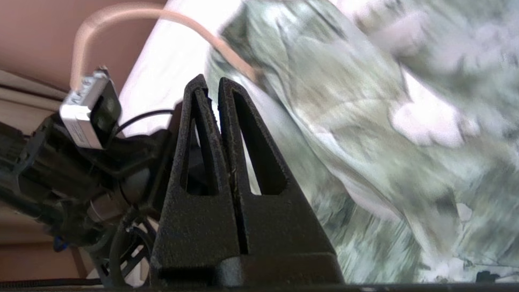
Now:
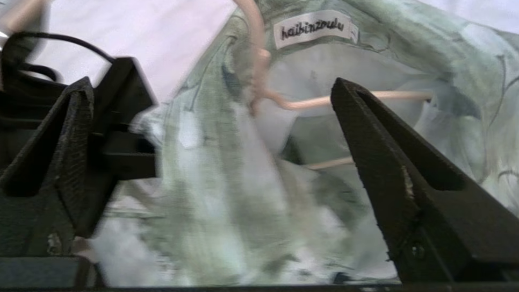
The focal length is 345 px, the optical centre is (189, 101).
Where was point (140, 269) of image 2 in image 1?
out of view
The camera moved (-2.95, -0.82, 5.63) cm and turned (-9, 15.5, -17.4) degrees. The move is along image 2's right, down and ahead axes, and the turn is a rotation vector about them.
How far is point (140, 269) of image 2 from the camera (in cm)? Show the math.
In image 1: out of view, so can't triangulate
Depth ≈ 47.2 cm
